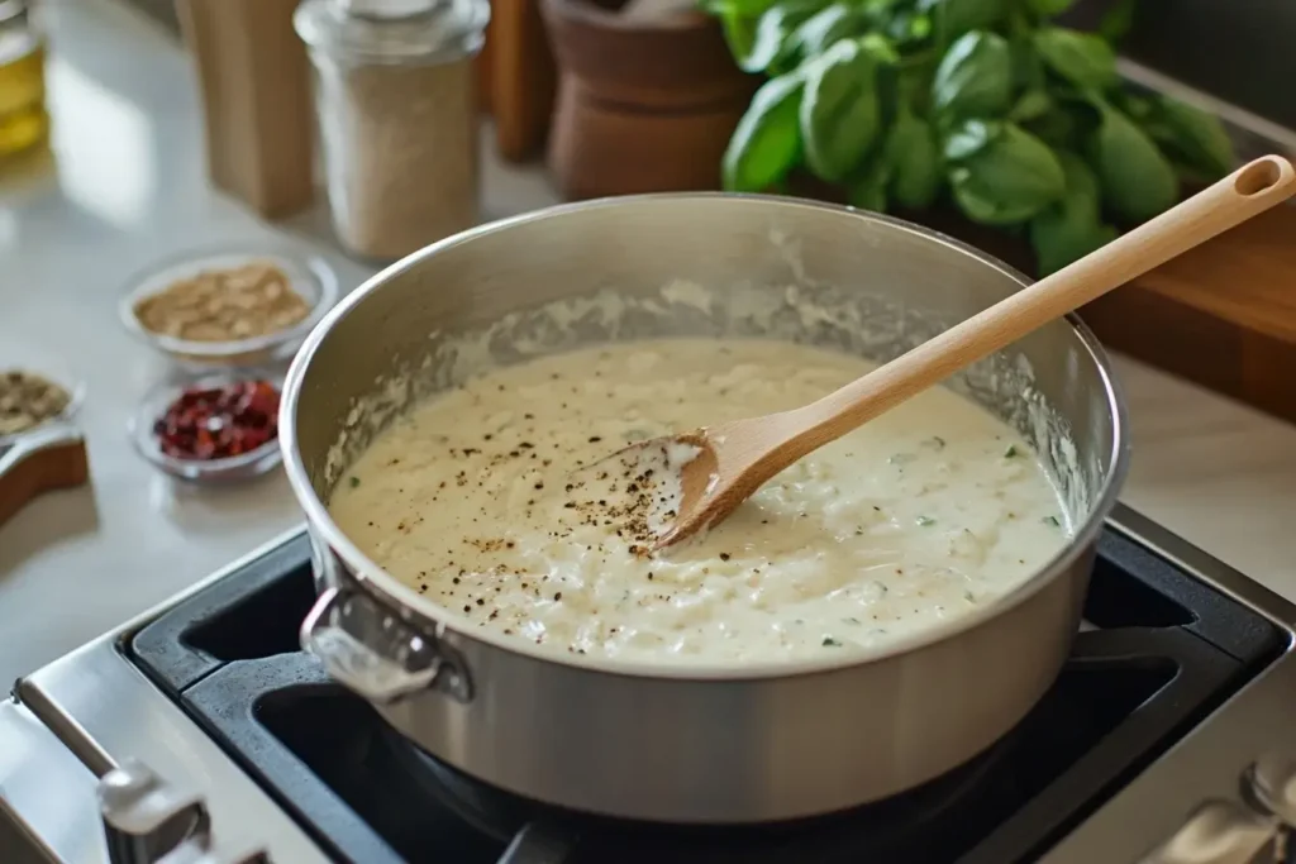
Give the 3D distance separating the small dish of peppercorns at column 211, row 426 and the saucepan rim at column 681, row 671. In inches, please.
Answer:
14.1 inches
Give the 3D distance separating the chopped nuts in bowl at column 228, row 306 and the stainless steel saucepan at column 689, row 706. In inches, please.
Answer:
17.7 inches
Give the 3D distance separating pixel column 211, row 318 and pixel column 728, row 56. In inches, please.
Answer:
10.6 inches
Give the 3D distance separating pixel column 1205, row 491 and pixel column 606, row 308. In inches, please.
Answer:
10.5 inches
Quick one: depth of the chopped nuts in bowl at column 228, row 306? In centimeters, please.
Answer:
110.8 centimeters
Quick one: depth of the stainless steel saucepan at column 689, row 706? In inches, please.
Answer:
29.0 inches
